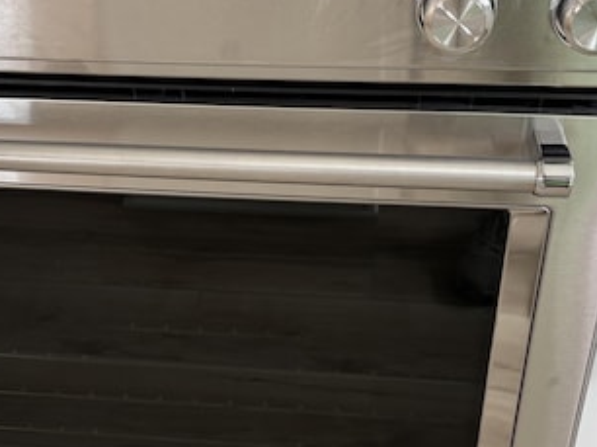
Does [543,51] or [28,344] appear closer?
[543,51]

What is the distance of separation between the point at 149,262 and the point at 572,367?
401 mm

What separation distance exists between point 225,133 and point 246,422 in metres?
0.33

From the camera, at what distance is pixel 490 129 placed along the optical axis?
2.48ft

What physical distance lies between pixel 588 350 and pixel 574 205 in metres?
0.15

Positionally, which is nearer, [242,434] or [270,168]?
[270,168]

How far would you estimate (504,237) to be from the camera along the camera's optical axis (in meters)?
0.80

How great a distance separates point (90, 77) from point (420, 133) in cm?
28

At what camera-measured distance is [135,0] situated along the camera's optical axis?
719 mm

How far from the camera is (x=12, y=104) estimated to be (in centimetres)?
78

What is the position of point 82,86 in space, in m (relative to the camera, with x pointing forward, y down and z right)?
(0.79, -0.12, -0.18)

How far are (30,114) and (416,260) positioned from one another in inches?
14.1

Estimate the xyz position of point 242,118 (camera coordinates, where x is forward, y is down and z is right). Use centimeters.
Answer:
(77, -9, -5)

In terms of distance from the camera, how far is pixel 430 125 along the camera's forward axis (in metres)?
0.76

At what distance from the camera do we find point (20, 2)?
729mm

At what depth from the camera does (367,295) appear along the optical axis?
861 mm

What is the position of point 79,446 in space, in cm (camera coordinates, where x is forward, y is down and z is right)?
(100, 24, -24)

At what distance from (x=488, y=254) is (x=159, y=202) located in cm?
29

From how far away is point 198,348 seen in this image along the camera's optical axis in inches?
35.9

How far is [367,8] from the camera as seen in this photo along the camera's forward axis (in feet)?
2.33

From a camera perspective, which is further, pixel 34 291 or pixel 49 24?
pixel 34 291
